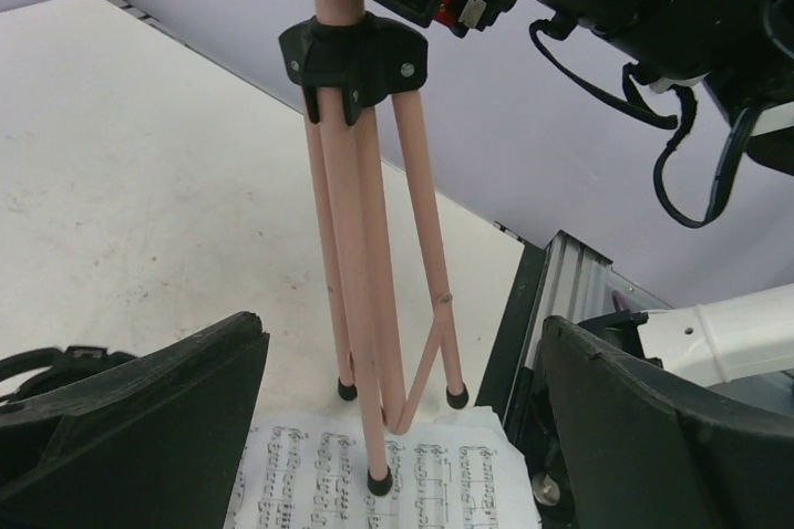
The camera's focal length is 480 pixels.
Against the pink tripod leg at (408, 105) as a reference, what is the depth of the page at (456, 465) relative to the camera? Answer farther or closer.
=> Farther.
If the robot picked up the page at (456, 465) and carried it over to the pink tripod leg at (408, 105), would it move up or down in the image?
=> Up.
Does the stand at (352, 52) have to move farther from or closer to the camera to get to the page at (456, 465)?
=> Farther.
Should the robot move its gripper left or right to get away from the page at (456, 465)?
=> Left.
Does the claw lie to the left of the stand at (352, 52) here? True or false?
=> False.
